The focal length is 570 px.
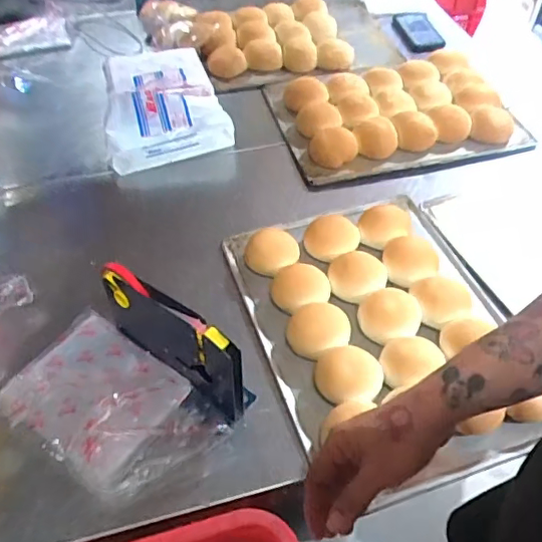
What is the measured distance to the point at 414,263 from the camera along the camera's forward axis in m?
0.825

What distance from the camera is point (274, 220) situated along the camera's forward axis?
3.168 feet

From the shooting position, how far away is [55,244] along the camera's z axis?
858 mm

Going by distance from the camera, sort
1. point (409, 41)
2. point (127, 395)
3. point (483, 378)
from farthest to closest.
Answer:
point (409, 41) → point (127, 395) → point (483, 378)

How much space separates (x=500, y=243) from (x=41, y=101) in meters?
0.982

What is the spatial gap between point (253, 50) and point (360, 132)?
0.366m

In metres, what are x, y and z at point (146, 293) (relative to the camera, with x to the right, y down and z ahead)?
(-0.143, 0.026, 0.653)

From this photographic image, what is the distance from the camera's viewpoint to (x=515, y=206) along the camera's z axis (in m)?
1.063

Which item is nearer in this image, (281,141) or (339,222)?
(339,222)

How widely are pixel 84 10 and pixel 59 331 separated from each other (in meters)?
1.006

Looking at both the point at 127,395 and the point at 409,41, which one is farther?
the point at 409,41

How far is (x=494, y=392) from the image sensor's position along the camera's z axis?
1.494 feet

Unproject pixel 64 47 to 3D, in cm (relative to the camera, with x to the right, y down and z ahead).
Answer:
(-49.1, -53.2, 135.7)

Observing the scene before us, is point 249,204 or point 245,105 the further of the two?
point 245,105

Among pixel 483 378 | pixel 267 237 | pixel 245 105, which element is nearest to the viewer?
pixel 483 378

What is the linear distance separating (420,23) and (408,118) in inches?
18.82

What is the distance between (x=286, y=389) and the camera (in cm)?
72.1

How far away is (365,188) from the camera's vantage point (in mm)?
993

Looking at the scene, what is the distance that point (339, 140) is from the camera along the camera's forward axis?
1036 millimetres

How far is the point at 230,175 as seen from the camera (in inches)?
40.63

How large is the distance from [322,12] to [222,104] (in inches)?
16.31

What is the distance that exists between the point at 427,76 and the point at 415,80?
31 millimetres

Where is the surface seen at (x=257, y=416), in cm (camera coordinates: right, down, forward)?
(-1.7, 17.8, 69.9)
